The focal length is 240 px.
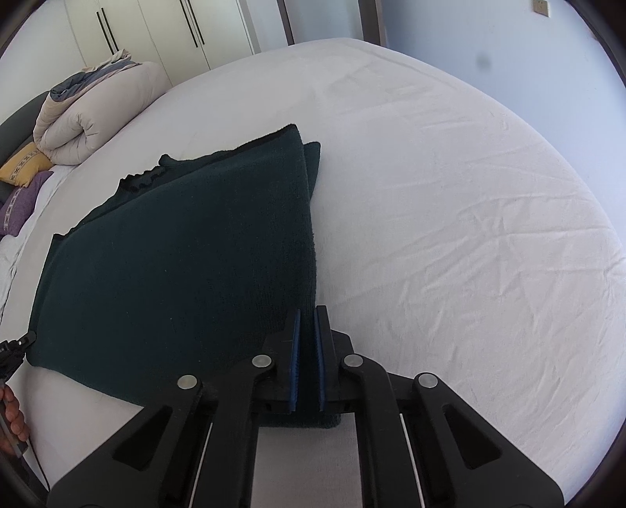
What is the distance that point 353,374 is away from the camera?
0.232 feet

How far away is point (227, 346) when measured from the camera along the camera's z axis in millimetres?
129

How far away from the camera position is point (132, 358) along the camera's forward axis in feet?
0.445

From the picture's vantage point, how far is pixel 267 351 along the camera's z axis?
0.086 m

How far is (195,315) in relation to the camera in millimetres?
142

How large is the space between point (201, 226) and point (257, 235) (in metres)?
0.052

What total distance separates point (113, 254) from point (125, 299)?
66mm

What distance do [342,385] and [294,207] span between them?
122 millimetres

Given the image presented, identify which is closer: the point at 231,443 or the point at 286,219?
the point at 231,443

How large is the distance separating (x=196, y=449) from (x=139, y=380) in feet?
0.401

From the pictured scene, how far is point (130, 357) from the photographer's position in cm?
13.6

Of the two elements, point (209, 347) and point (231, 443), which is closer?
point (231, 443)

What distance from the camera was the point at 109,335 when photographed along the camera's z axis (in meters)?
0.148

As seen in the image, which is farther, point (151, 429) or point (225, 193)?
point (225, 193)

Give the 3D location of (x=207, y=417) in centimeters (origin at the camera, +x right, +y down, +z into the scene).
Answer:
(-3.1, 5.1, 6.1)

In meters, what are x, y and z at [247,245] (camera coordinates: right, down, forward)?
(-0.038, -0.008, 0.155)

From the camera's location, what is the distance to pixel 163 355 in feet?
0.438

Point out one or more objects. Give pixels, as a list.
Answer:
- rolled beige duvet (86, 117)
- sheet (449, 234)
